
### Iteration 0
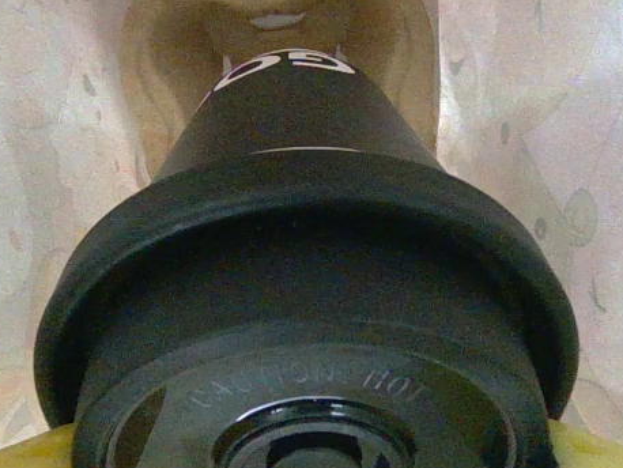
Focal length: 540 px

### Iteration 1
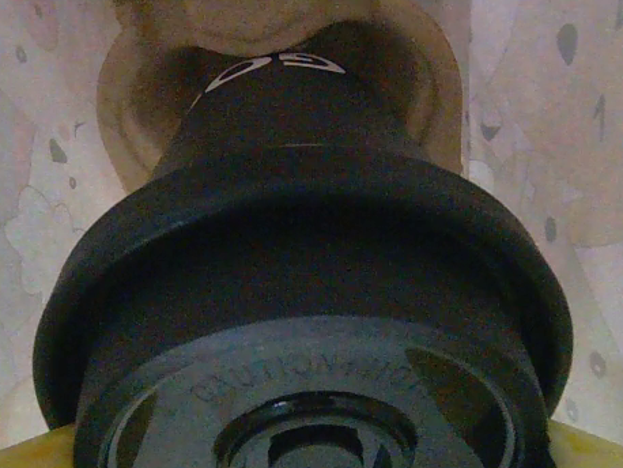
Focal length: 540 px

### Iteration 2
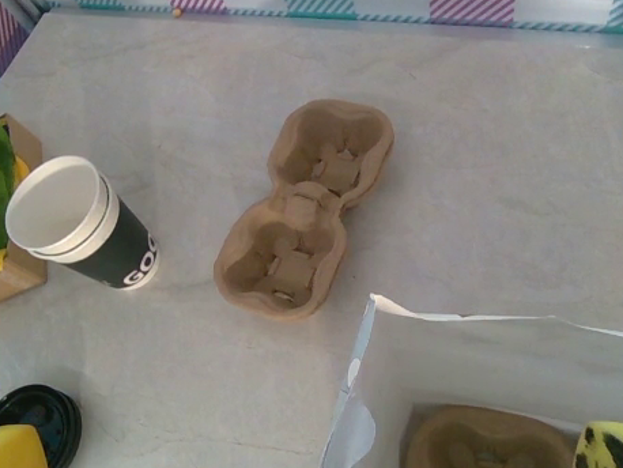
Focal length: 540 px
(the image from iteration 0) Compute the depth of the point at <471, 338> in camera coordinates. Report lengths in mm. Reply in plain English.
About 65 mm from the camera.
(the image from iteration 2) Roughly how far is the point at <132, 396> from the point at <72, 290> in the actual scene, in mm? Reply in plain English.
Best guess: 141 mm.
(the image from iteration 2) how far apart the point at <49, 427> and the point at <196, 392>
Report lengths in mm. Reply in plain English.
About 137 mm apart.
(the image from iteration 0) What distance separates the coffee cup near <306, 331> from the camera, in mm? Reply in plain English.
The depth is 60 mm.
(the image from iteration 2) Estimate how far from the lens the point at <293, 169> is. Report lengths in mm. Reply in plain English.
Maybe 500 mm.
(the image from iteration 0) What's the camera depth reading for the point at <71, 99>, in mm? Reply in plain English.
Depth: 151 mm.
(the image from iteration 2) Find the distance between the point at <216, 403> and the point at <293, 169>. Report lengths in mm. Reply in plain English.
Around 220 mm, point to point.
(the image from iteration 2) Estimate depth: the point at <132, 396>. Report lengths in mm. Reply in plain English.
It's 472 mm away.
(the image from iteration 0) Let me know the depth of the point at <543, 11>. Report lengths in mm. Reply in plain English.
I'd estimate 121 mm.
